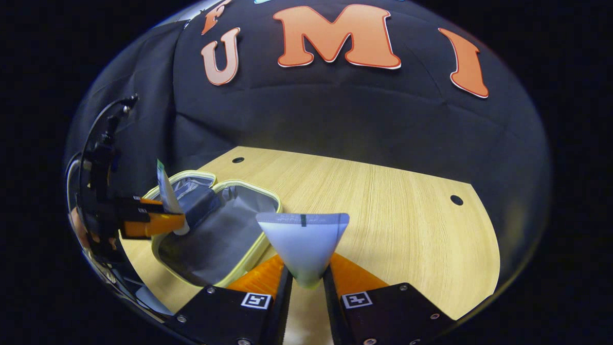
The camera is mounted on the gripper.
Which one's further back, the pale tube at pixel (304, 243) or the point at (429, 208)?
=> point at (429, 208)
Looking at this photo, would you say the point at (181, 136) is nearer to the camera than the desk at pixel (395, 217)? Yes or no?
=> No
Am I right that the point at (242, 229) is closer to the camera than the point at (269, 235), or not? Yes or no?
=> No
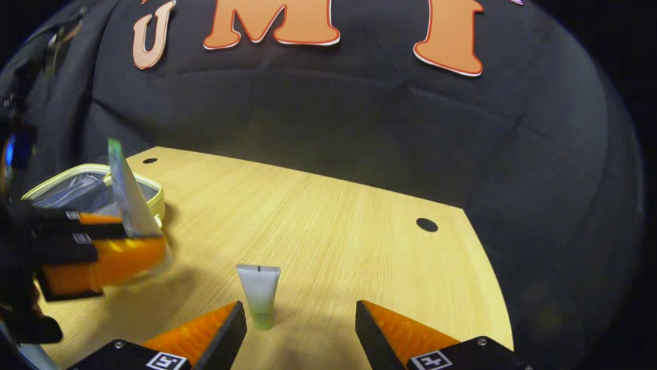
Which one's further back, the point at (196, 179) or the point at (371, 249)?
=> point at (196, 179)
Am I right that the point at (263, 325) is closer to the camera than the point at (471, 215), or not? Yes or no?
=> Yes
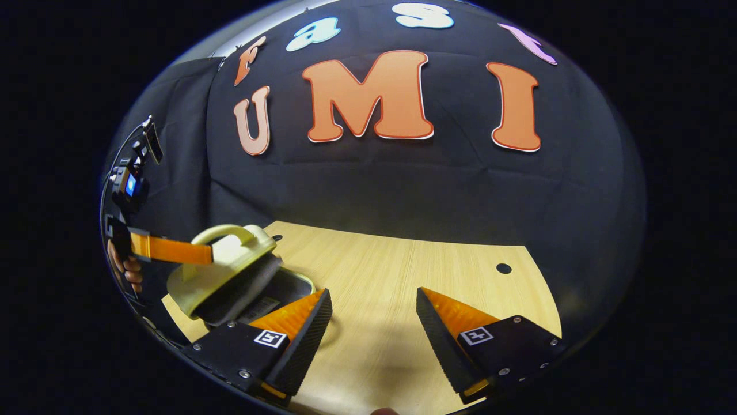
Am I right that the wooden table at pixel (403, 276) is closer to the camera than the point at (281, 174), or not? Yes or no?
=> Yes
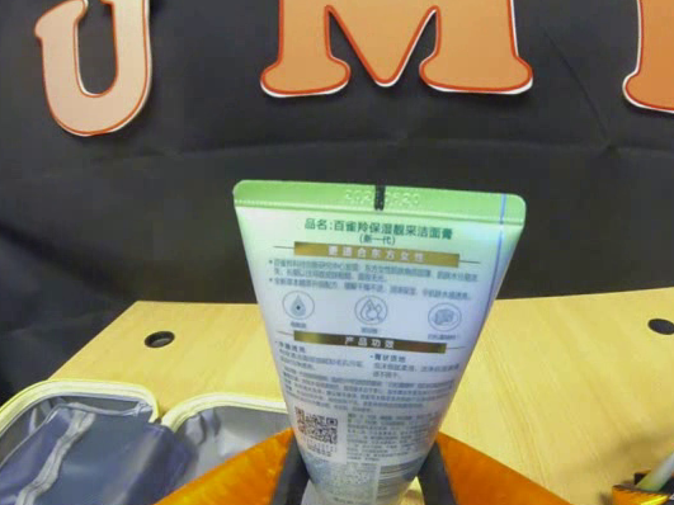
Am I right that the open pale yellow case at pixel (88, 447) is closer to the camera than the point at (283, 39), or not? Yes or no?
=> Yes
